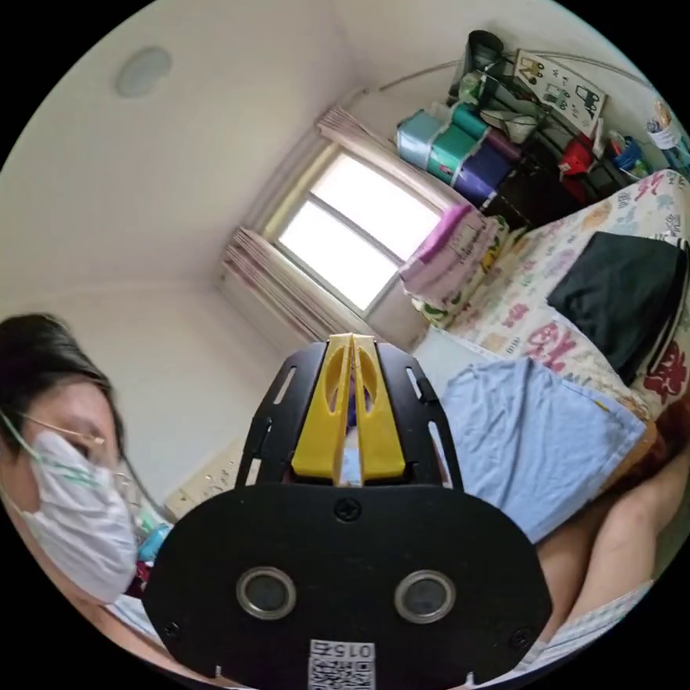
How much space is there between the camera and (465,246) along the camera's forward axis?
1.318m

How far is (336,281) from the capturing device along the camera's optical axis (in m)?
2.592

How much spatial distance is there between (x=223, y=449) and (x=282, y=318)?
1.611 m

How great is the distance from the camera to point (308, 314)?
241.7 cm

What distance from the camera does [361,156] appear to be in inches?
78.48

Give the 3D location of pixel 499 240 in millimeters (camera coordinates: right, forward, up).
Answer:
(1116, 1252, 753)

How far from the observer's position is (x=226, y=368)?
192.6 centimetres

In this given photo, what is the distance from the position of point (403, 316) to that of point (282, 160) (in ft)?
7.844

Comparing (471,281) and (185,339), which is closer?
(471,281)

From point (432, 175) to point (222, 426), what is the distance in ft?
9.520

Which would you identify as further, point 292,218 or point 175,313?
point 292,218

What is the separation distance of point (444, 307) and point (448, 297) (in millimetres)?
72

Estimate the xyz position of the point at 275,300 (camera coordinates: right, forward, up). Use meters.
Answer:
(-0.831, 2.503, 0.530)

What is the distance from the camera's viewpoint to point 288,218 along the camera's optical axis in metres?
2.546

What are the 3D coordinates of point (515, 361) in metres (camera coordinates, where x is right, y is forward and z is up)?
(0.540, 0.571, -0.056)

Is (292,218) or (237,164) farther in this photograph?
(292,218)

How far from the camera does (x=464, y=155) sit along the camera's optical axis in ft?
3.930

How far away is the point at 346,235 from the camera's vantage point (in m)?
2.425

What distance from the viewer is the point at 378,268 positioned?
2.419m

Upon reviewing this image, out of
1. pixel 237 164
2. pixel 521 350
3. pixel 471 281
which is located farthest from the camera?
pixel 237 164

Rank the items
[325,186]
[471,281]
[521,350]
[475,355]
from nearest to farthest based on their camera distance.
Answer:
[521,350] → [475,355] → [471,281] → [325,186]

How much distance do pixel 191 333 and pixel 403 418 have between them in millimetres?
2434

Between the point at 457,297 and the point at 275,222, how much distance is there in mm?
2382
